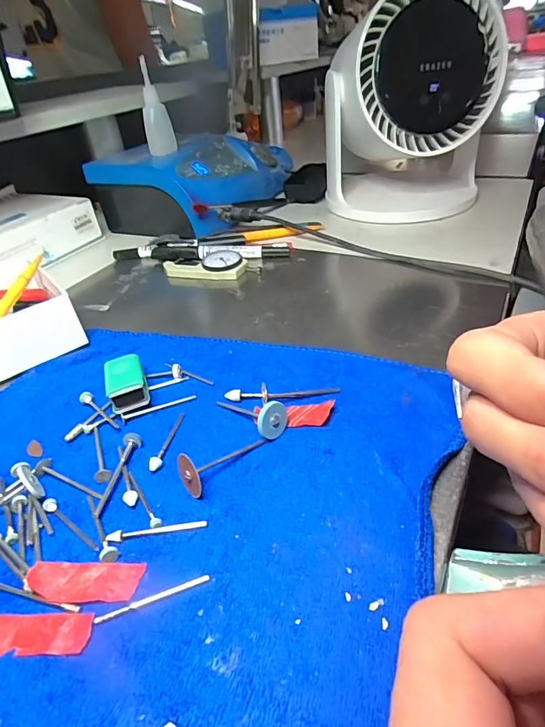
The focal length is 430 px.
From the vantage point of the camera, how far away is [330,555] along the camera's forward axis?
173 millimetres

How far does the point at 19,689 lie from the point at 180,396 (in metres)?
0.151

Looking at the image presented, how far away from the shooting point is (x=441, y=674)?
74mm

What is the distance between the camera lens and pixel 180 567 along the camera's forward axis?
175 millimetres

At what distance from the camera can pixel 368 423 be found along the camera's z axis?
23.1 cm

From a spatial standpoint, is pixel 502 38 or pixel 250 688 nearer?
pixel 250 688

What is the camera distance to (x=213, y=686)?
141 mm

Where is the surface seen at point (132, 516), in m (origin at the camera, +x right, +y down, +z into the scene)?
(-0.064, 0.070, 0.197)

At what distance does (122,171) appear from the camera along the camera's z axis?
48.4cm

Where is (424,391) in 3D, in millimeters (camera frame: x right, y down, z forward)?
(85, 16, 243)

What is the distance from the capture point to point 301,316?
33.0 cm

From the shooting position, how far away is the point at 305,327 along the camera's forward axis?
31.6 cm

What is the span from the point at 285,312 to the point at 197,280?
111 millimetres

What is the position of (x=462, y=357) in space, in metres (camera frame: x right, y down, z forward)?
(0.060, -0.002, 0.137)

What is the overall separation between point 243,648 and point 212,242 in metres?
0.372

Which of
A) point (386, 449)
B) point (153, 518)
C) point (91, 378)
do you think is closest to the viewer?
point (153, 518)

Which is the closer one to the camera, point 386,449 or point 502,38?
point 386,449

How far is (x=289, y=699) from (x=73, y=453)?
0.525ft

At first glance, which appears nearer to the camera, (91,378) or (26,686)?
(26,686)

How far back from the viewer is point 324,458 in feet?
0.699

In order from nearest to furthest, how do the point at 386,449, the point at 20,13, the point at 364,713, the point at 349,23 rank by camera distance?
the point at 364,713 < the point at 386,449 < the point at 349,23 < the point at 20,13

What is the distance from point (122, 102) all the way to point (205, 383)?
41.9cm
